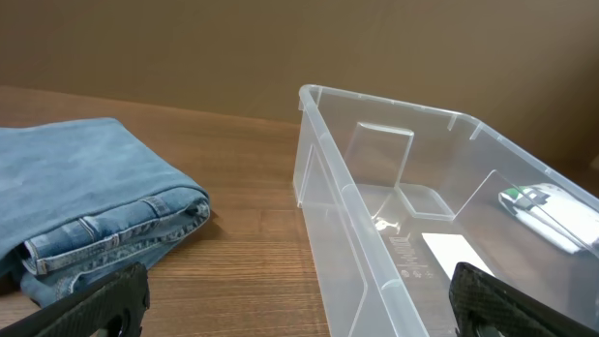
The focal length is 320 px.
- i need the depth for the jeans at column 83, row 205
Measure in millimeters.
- 267 mm
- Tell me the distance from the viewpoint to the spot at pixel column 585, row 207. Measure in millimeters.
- 302 mm
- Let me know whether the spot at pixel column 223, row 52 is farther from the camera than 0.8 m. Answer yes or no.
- no
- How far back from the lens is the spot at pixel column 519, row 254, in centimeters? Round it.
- 37 cm
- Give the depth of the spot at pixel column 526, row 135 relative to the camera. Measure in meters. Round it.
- 0.74 m
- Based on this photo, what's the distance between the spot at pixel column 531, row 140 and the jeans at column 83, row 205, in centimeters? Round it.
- 90 cm
